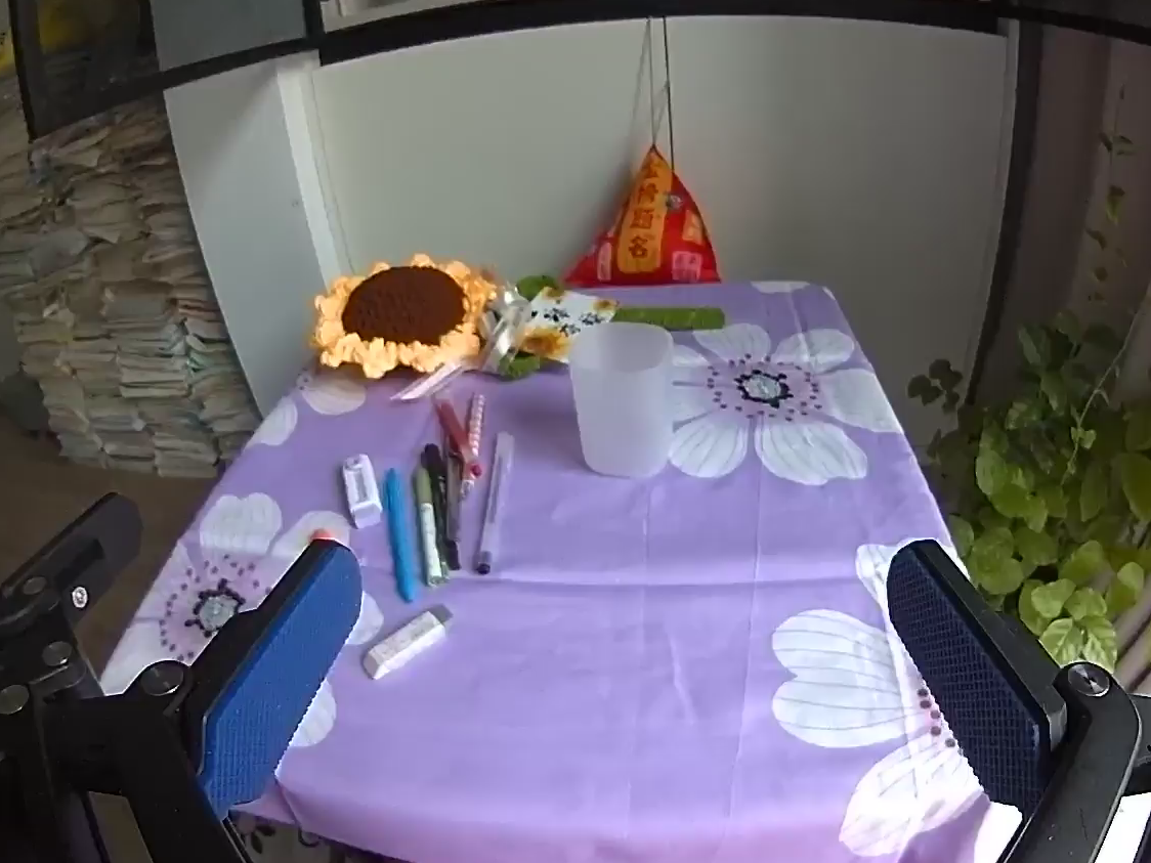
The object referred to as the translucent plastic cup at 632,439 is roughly 11.2 cm long.
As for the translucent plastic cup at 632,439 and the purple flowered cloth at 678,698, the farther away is the translucent plastic cup.
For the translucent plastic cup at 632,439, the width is 6.8 cm.
